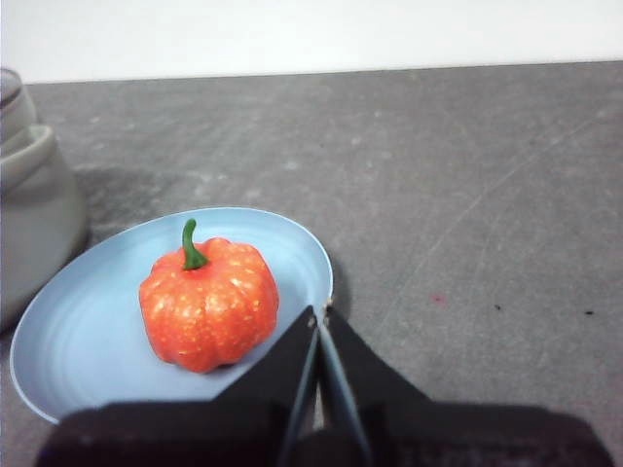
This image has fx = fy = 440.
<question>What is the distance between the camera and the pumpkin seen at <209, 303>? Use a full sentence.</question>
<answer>The camera sees the pumpkin seen at <209, 303> at a depth of 23.3 cm.</answer>
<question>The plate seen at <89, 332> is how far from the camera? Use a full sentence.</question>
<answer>The z-distance from the camera to the plate seen at <89, 332> is 29.6 cm.</answer>
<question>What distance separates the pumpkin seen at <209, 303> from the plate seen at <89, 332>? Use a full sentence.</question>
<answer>The straight-line distance between the pumpkin seen at <209, 303> and the plate seen at <89, 332> is 11.9 cm.</answer>
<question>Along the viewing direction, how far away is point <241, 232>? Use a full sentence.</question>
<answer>The camera sees point <241, 232> at a depth of 36.0 cm.</answer>
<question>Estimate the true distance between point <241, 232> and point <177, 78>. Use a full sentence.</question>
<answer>The real-world distance between point <241, 232> and point <177, 78> is approximately 56.8 cm.</answer>
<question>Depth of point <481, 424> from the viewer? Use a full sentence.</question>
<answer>Along the camera's viewing axis, point <481, 424> is 5.5 cm out.</answer>
